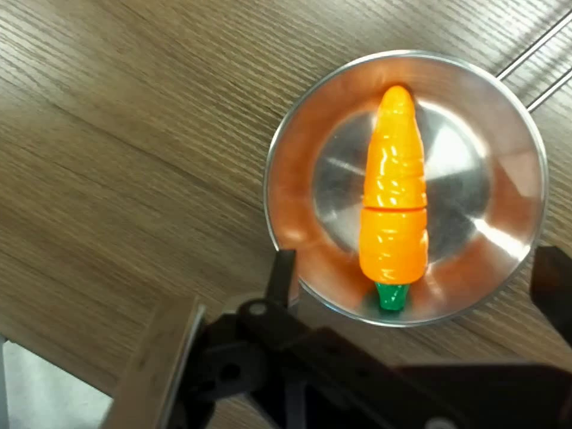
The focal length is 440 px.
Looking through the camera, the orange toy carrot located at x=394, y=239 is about 20.0 centimeters away.
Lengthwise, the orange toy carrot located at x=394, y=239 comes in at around 10.7 centimeters.
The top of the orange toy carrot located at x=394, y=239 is 3.9 centimeters above the work surface.
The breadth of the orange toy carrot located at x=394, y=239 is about 2.9 centimeters.
